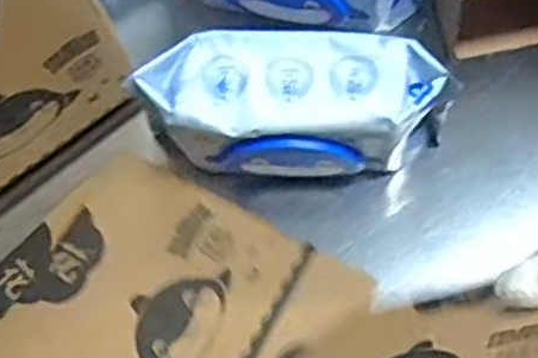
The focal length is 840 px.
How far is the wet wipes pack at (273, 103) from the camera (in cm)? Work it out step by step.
Opposite edges: (130, 83), (456, 83)
Physical size ~ 23.0 cm
Apparent size = 456 - 130 = 326 px
Depth = focal length * physical size / apparent size = 840 * 23.0 / 326 = 59.3 cm
